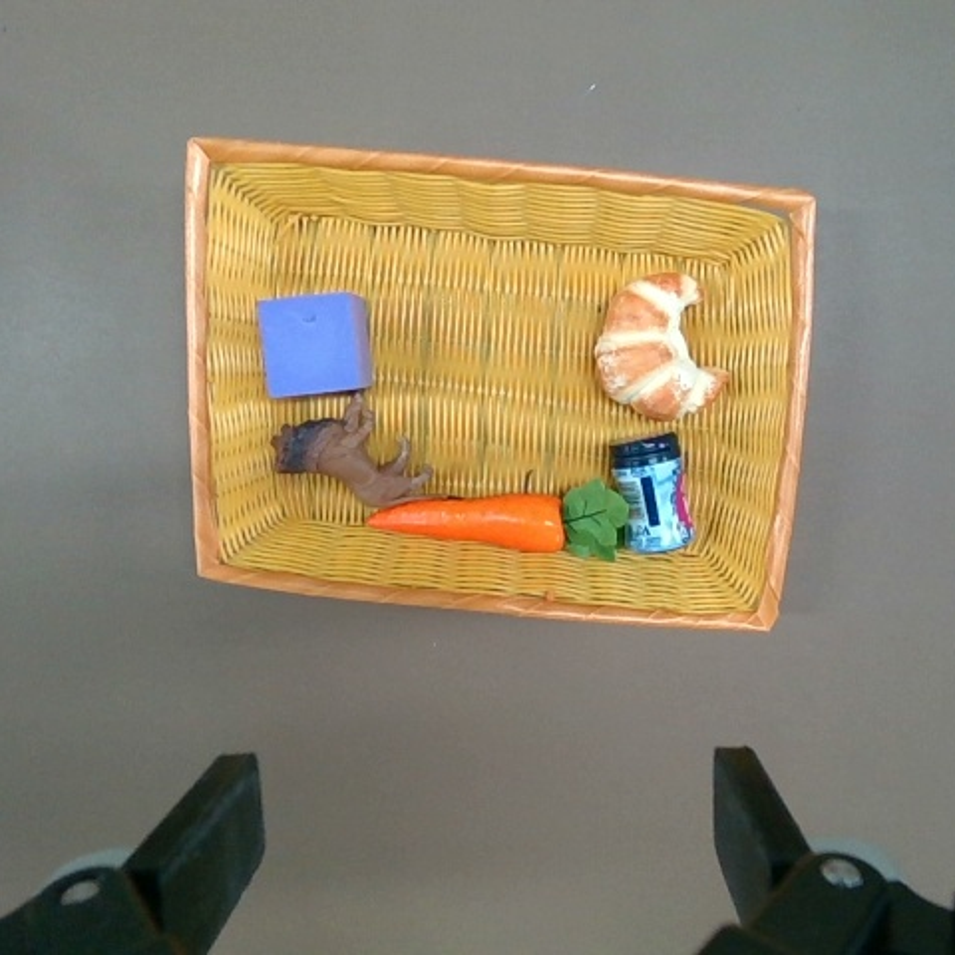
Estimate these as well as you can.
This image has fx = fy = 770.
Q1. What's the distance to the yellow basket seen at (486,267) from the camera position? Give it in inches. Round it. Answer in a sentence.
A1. From the viewpoint of this photo, the yellow basket seen at (486,267) is 21 inches away.

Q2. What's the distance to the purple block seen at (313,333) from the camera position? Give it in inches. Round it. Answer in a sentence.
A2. From the viewpoint of this photo, the purple block seen at (313,333) is 19 inches away.

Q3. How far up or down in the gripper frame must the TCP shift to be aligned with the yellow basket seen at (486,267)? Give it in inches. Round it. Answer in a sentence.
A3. To line the gripper up with the yellow basket seen at (486,267) in its own frame, it must move 6 inches up.

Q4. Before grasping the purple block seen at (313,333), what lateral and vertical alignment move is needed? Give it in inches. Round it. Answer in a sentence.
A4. To center the purple block seen at (313,333) on the tool axis, the gripper moves 5 inches to the left and 5 inches up.

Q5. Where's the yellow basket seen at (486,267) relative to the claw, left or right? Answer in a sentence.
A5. With respect to the fingers, the yellow basket seen at (486,267) is located on the left.

